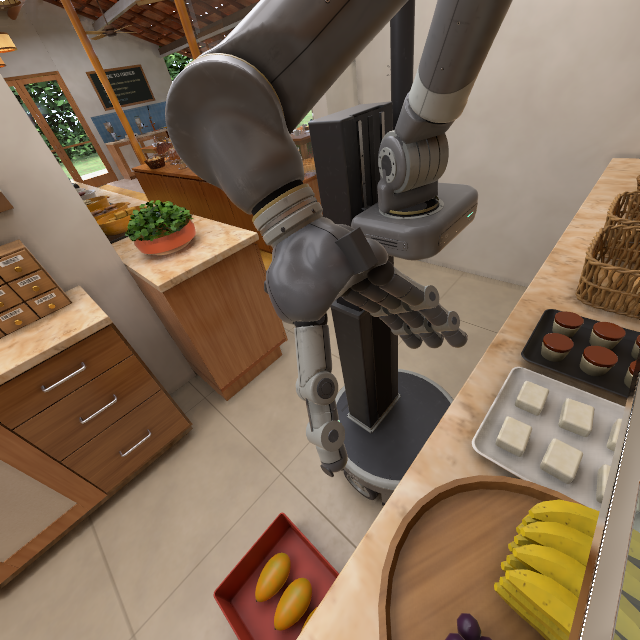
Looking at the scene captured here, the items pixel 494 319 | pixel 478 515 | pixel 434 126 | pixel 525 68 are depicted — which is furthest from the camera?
pixel 494 319

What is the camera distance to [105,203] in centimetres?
239.2

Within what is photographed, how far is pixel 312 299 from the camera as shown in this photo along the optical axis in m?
0.24

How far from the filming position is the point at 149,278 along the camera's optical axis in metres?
1.39

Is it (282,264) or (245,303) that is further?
(245,303)

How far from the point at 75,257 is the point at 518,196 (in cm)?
256.9

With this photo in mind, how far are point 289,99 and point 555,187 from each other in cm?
224.6

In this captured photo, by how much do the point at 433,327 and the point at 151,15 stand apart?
405.39 inches

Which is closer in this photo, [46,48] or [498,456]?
[498,456]

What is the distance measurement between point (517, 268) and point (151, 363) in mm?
2618

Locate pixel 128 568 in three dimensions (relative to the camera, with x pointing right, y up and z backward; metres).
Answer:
(-0.827, -1.074, -1.310)

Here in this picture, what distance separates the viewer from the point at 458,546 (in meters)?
0.39

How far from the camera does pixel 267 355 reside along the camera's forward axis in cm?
201.6

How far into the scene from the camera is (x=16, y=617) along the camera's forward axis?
1242 mm

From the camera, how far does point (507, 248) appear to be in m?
2.22

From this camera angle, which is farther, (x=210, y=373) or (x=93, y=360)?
(x=210, y=373)

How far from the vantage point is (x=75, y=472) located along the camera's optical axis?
52.68 inches

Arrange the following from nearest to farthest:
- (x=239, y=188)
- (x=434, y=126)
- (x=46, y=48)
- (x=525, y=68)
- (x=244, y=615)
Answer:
(x=239, y=188) < (x=434, y=126) < (x=244, y=615) < (x=525, y=68) < (x=46, y=48)

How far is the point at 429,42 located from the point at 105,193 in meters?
3.59

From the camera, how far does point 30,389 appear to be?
110.3 centimetres

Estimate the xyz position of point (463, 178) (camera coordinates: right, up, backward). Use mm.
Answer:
(1022, 1007, -2159)

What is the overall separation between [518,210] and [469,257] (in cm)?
49.5

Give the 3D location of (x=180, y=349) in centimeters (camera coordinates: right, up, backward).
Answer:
(-93.3, -19.7, -202.7)
